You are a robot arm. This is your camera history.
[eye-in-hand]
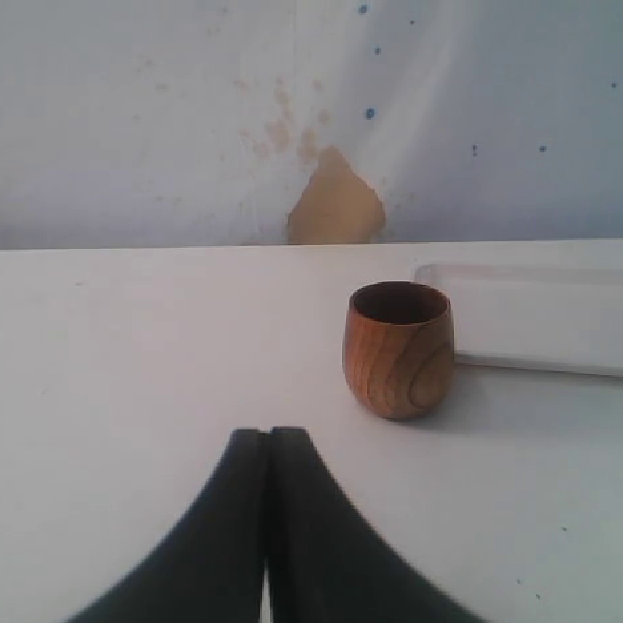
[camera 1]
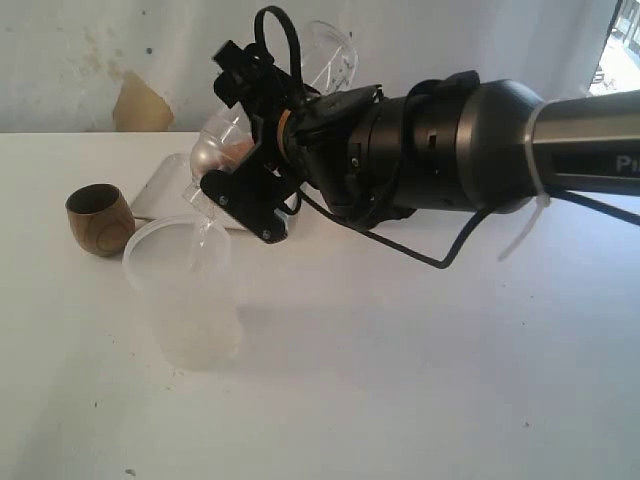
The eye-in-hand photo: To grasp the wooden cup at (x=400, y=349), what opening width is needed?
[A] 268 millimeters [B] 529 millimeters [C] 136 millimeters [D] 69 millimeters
D
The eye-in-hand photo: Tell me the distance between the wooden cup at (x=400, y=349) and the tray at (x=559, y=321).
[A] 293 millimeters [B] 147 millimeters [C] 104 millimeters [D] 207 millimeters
D
